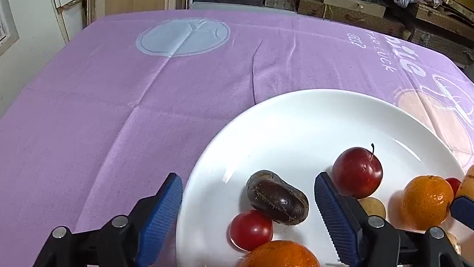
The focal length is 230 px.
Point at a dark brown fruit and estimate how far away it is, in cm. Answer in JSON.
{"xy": [277, 202], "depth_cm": 12.2}
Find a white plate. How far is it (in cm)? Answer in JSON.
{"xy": [285, 116], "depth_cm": 19.8}
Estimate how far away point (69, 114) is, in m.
0.219
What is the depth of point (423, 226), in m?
0.117
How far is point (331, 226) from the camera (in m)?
0.088
